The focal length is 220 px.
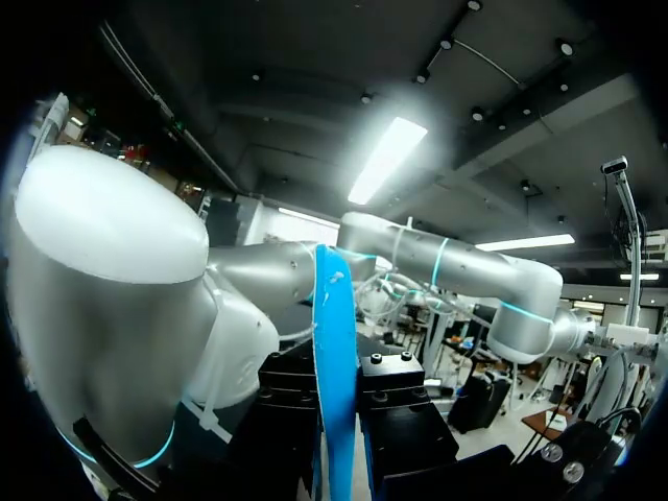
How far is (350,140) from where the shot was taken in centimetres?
246.4

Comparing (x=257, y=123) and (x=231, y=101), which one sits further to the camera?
(x=257, y=123)

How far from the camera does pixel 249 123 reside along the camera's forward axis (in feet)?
8.376

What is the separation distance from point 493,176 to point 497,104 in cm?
121.3

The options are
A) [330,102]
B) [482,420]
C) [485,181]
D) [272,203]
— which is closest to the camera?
[482,420]

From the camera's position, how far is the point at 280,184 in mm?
4174

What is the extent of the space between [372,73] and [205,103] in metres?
2.191

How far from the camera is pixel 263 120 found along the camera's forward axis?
245.6 cm

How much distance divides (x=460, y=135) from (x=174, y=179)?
4914 mm

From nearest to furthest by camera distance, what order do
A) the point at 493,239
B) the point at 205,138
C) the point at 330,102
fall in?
the point at 330,102 → the point at 205,138 → the point at 493,239

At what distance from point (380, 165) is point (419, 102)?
76.8 centimetres

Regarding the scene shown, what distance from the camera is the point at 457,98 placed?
1376 millimetres

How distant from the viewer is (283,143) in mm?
2885

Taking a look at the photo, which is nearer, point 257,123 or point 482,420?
point 482,420

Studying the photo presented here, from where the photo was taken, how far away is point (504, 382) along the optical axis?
3.929ft

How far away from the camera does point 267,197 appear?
413.0cm

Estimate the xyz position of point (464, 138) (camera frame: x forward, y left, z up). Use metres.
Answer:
(1.798, -1.310, 1.232)

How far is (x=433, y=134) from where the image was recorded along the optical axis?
1939mm

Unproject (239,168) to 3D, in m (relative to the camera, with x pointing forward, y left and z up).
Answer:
(3.406, 1.775, 1.549)

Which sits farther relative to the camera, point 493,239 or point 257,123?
point 493,239

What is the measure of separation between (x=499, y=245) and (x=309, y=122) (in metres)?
3.673

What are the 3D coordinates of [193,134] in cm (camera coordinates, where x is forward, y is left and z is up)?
(240.3, 220.3, 183.7)

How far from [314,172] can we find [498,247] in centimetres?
357.4
